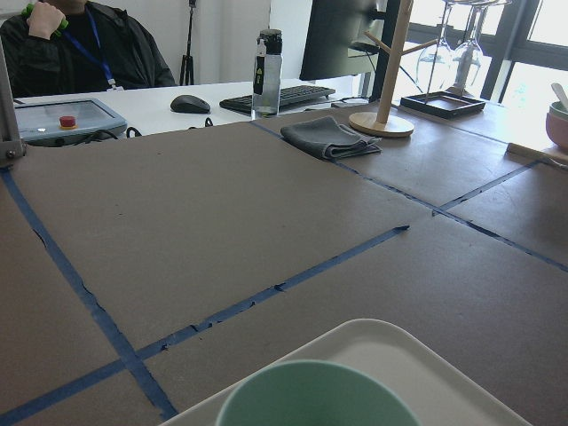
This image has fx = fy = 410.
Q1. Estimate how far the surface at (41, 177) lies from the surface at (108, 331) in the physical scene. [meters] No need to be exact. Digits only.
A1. 0.29

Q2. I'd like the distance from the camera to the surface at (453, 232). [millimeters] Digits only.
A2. 470

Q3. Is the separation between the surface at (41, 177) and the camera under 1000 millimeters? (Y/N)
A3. Y

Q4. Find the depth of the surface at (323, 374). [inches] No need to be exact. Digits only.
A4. 7

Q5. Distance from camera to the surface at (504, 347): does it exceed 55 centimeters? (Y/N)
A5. N

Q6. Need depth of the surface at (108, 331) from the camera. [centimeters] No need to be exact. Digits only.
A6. 29

